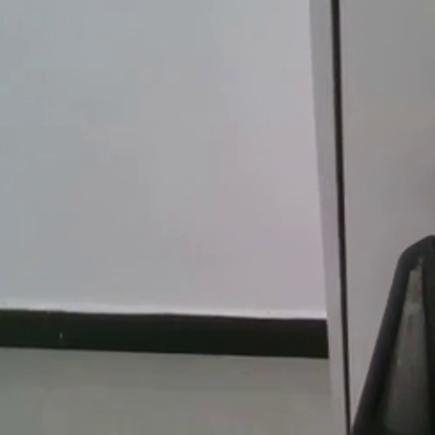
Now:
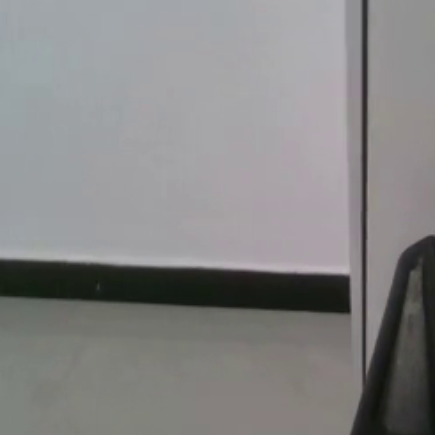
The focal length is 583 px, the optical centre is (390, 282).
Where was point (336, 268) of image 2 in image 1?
[313, 312]
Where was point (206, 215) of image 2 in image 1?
[175, 260]
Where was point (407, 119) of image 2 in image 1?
[388, 195]
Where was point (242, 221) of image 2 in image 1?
[214, 265]
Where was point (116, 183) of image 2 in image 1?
[73, 227]
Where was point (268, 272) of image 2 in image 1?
[246, 318]
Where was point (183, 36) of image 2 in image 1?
[140, 69]
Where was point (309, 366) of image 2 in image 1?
[291, 421]
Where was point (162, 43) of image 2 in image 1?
[117, 77]
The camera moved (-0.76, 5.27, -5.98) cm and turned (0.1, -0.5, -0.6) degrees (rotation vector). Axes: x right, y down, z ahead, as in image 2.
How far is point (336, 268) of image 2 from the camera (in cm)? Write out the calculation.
Match in image 1: (313, 312)
Lens distortion: small
Corrected for the turn = (313, 312) rotated by (-0.1, 0.5, 0.6) degrees = (318, 312)
Parallax in y = 312 - 268 = 44 px
Pixels from centre = 312 - 282 = 30 px
Depth = (focal length * move down - pixels from centre * move ahead) / parallax = (583 * 5.27 - 30 * (-5.98)) / 44 = (3072.41 - (-179.4)) / 44 = 3251.81 / 44 = 73.9 cm
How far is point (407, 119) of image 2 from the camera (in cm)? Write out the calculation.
Match in image 1: (388, 195)
Lens distortion: small
Corrected for the turn = (388, 195) rotated by (-0.1, 0.5, 0.6) degrees = (394, 196)
Parallax in y = 196 - 119 = 77 px
Pixels from centre = 196 - 282 = -86 px
Depth = (focal length * move down - pixels from centre * move ahead) / parallax = (583 * 5.27 - (-86) * (-5.98)) / 77 = (3072.41 - 514.28) / 77 = 2558.13 / 77 = 33.2 cm
